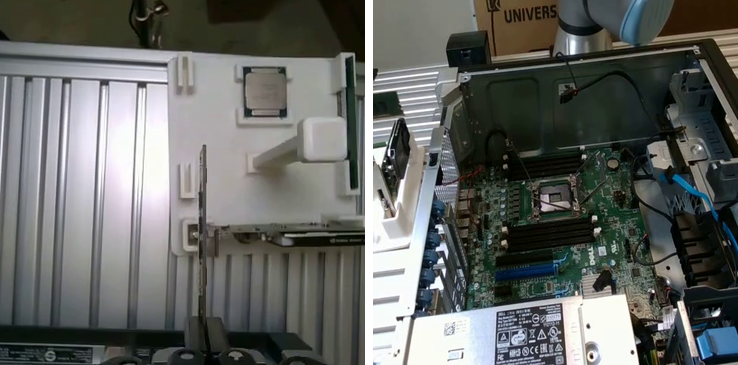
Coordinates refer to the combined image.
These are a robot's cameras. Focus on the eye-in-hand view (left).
<question>Give your best guess for how wide the square silver-topped chip located at (264, 92) is. I need it in centimetres. Just the number.</question>
<answer>4.4</answer>
<question>Tell me the distance between the camera and the square silver-topped chip located at (264, 92). I need it in centimetres. Just the number.</question>
<answer>36.1</answer>
<question>How far back from the lens is the wider black-framed card located at (323, 238) (centimetres)? Just the number.</question>
<answer>29.8</answer>
<question>What distance separates the holder located at (214, 108) from the camera (centimetres)? Just the number.</question>
<answer>37.0</answer>
